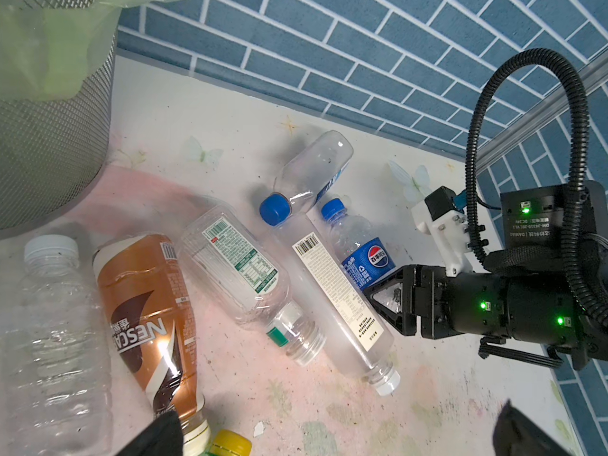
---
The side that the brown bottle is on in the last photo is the left.
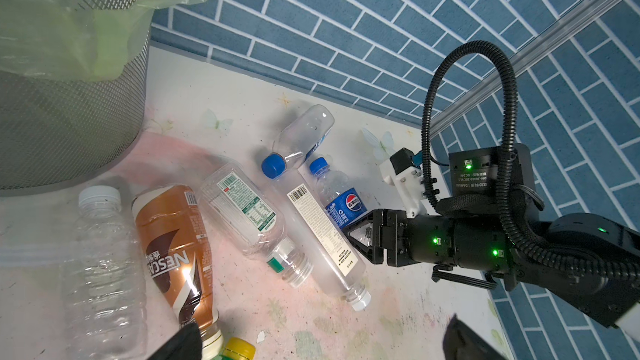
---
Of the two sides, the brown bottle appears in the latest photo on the left.
